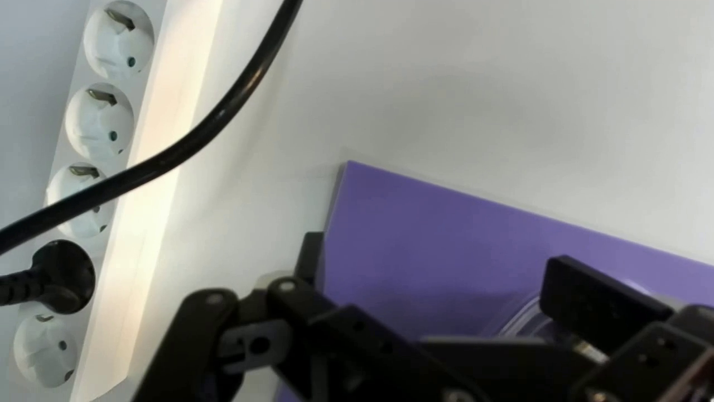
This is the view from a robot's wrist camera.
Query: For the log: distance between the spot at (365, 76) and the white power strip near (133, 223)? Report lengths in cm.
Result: ~14.8 cm
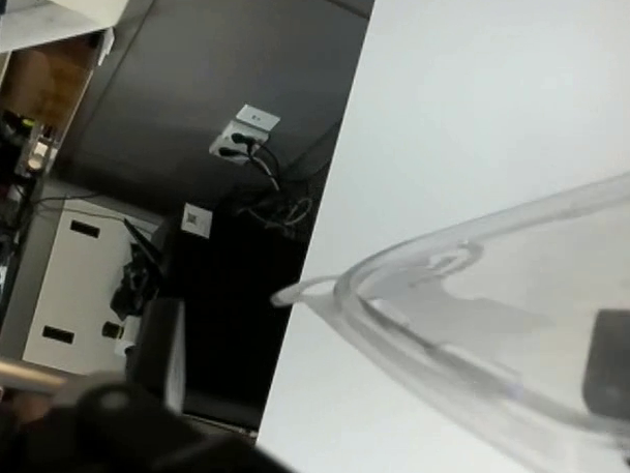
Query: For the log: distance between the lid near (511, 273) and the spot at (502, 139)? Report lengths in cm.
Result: ~9.0 cm
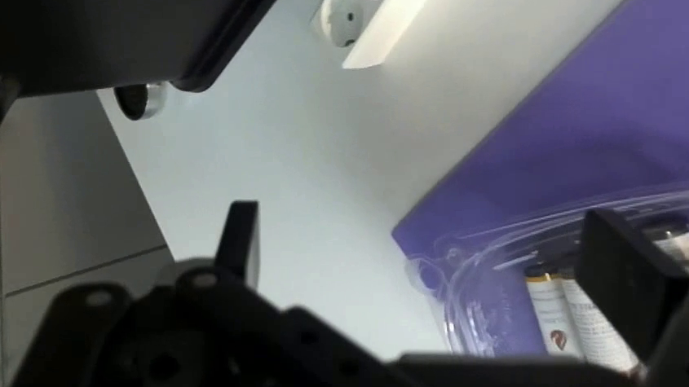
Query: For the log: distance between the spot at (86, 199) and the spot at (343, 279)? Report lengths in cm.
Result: ~115.9 cm
